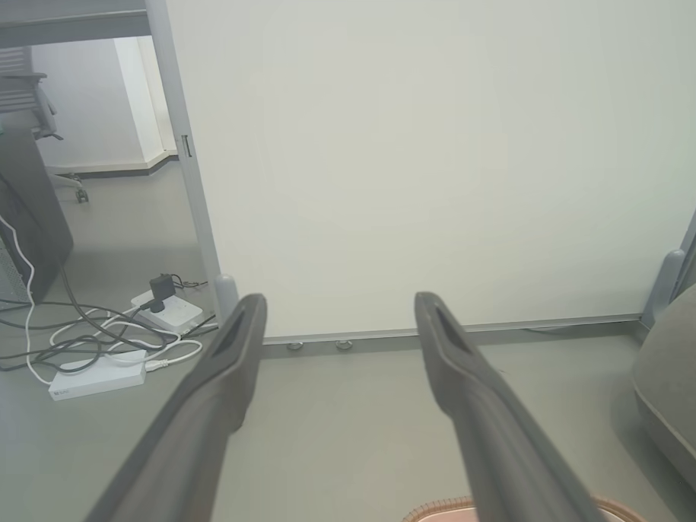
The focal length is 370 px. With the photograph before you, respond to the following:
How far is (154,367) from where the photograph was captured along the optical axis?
841mm

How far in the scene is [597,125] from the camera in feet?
2.097

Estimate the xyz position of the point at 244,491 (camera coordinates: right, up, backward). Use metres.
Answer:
(-0.169, -0.377, -0.584)

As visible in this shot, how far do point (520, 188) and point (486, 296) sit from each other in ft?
0.781

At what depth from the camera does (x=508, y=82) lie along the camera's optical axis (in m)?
0.596

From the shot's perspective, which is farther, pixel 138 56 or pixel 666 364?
pixel 138 56

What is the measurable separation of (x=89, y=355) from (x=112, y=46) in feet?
7.165

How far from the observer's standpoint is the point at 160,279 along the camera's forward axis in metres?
1.053

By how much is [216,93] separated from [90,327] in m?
0.780

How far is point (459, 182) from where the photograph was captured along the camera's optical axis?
2.197 ft

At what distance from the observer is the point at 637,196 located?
0.707 m

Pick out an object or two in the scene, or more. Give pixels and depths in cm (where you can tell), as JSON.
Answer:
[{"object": "desk", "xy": [11, 26]}, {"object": "office chair", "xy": [24, 86], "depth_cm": 172.6}]

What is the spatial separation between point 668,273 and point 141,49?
314.0cm

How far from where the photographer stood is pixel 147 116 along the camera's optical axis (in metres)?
2.637

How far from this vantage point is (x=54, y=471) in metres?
0.616

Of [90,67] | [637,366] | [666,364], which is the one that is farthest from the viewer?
[90,67]

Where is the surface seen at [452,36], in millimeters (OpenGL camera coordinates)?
(157, 336, -562)

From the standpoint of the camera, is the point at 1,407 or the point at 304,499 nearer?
the point at 304,499
